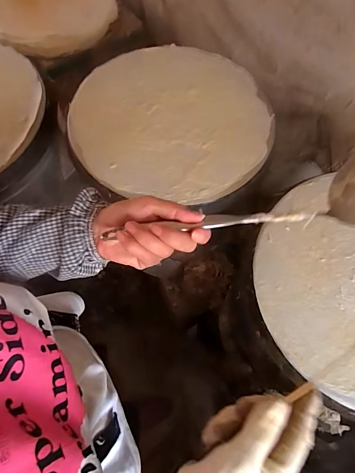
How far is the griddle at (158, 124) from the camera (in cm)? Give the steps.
Endpoints: (67, 124), (275, 124)
True size: about 39.9 cm
Apparent size = 275 - 67 = 208 px
Focal length: about 330 px
Distance = focal length * true size / apparent size = 330 * 39.9 / 208 = 63.3 cm
